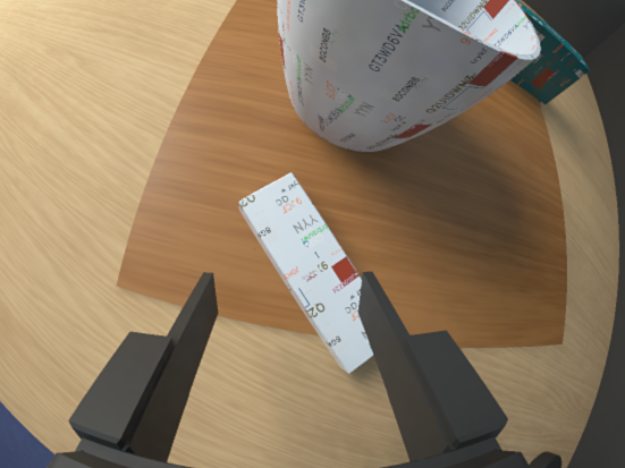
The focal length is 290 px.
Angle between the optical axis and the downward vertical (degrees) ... 17
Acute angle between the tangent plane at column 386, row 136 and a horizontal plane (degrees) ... 77
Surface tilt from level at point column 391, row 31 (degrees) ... 88
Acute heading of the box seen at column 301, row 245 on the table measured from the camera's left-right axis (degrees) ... 56
